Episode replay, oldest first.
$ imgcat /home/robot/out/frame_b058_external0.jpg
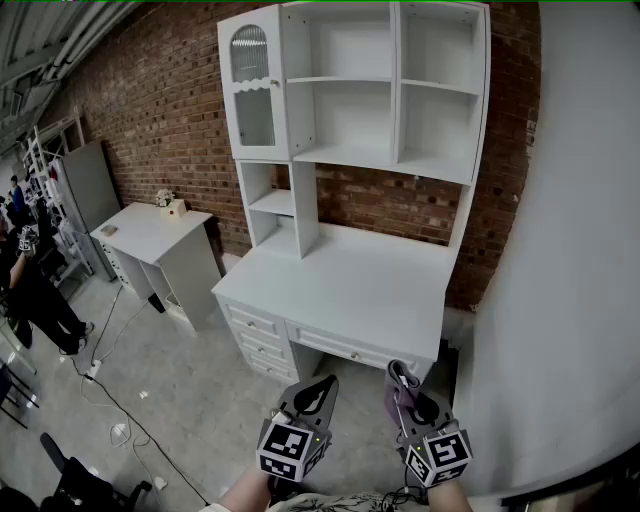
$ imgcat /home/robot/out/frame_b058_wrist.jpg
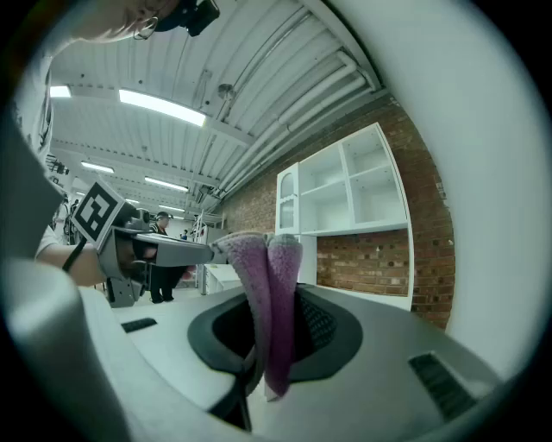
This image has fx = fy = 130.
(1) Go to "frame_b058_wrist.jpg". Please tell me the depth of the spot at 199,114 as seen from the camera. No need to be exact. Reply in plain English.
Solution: The spot at 199,114 has a depth from the camera of 1.1 m.
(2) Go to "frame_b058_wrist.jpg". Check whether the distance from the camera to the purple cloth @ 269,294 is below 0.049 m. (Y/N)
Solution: N
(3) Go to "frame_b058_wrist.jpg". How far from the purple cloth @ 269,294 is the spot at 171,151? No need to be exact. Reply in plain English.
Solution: Going straight from the spot at 171,151 to the purple cloth @ 269,294 covers 3.4 m.
